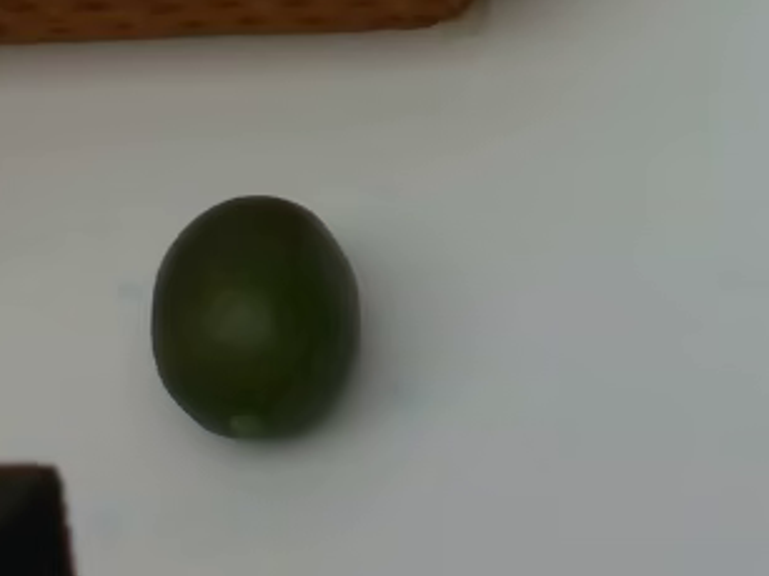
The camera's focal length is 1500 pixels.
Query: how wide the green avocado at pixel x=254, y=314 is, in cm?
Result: 5.7
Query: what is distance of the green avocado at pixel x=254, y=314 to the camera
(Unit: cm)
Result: 40.8
